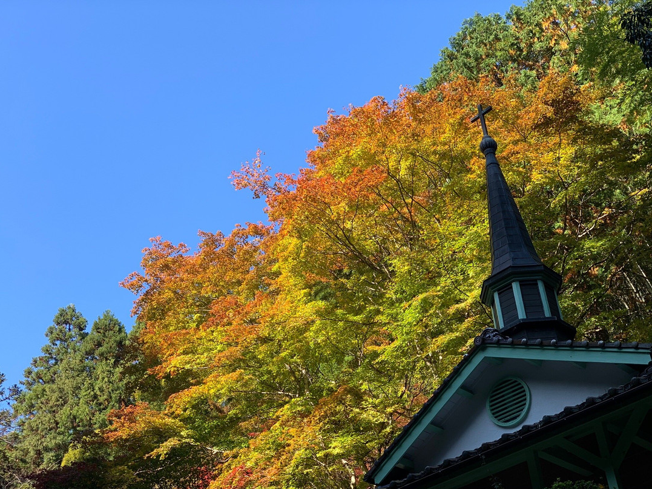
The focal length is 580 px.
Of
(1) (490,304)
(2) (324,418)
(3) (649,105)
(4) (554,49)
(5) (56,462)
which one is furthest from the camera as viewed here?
(4) (554,49)

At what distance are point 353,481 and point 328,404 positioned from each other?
7.06 feet

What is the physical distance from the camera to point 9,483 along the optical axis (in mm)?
20962

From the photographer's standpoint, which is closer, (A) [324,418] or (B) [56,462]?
(A) [324,418]

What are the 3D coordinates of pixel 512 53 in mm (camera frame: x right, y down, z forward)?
(9820, -10059, 30724)

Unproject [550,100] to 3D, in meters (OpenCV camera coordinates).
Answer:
(6.13, -3.94, 15.93)

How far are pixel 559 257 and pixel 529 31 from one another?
20.8 m

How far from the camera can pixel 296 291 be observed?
52.7 ft

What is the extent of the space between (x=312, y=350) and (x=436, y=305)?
3724mm

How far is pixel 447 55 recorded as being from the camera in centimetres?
3385

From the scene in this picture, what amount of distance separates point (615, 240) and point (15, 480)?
21.1 metres

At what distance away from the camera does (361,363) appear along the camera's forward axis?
14.4m

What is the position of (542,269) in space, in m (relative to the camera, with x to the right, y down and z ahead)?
(3.58, 0.41, 9.64)

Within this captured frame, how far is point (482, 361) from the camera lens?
8.04 m

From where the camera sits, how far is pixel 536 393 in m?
7.72

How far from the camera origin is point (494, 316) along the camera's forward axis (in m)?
10.0

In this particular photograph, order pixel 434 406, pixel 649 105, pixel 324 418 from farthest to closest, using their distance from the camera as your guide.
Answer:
pixel 649 105
pixel 324 418
pixel 434 406

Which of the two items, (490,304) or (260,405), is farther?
(260,405)

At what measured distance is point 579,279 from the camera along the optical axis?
50.1 feet

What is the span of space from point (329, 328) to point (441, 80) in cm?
2189

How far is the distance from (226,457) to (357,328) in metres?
5.46

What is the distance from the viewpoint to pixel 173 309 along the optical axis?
23.2 metres
